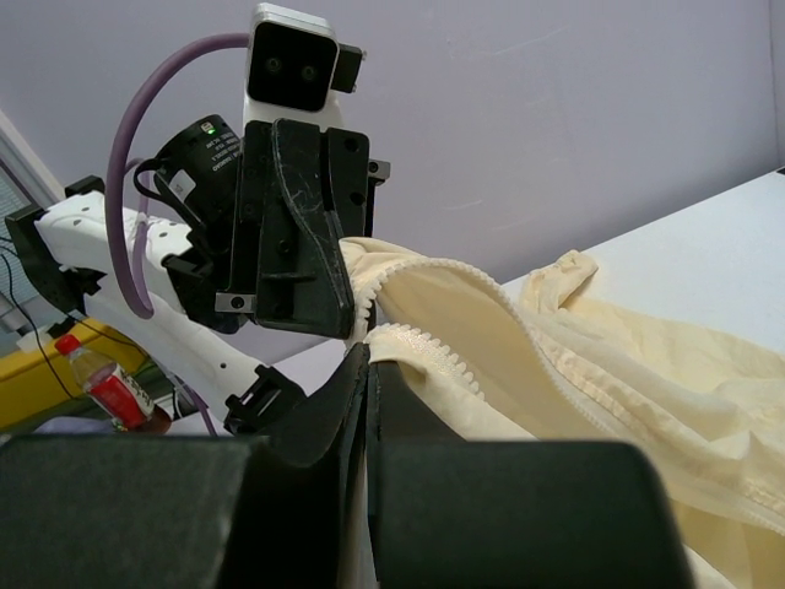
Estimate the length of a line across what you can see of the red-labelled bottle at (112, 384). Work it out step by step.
Actual size ≈ 6.2 cm
Edge pixels: (96, 401), (125, 372)
Size in the image = √((125 − 96)² + (401 − 372)²) = 41 px
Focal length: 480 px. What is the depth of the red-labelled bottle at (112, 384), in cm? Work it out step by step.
Depth = focal length × actual size ÷ size in the image = 480 × 6.2 ÷ 41 = 72.6 cm
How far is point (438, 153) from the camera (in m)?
0.720
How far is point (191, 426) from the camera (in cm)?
81.8
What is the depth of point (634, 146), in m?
0.731
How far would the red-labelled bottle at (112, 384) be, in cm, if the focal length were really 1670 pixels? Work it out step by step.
Depth = focal length × actual size ÷ size in the image = 1670 × 6.2 ÷ 41 = 252.5 cm
